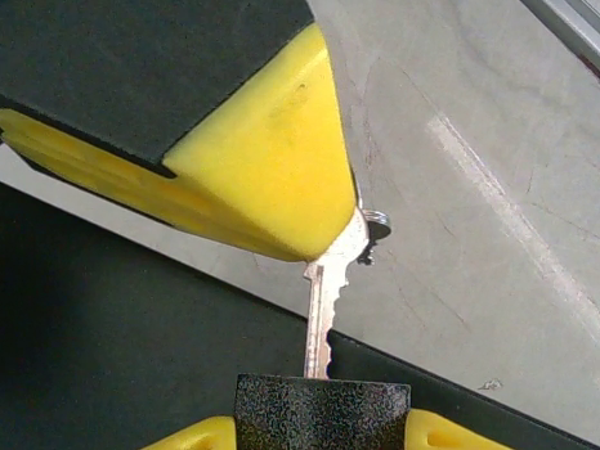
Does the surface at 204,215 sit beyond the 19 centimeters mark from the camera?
nope
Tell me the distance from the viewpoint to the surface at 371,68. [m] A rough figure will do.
That's 0.33 meters.
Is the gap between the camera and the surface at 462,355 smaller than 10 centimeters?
nope
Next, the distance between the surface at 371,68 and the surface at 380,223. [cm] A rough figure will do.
Straight line: 24 centimeters.
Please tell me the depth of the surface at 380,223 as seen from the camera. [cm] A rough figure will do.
Depth: 11 centimeters.
